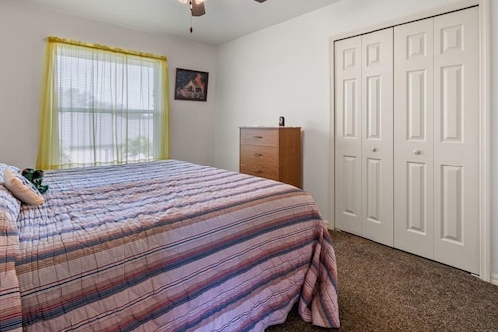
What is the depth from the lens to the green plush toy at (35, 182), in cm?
179.5
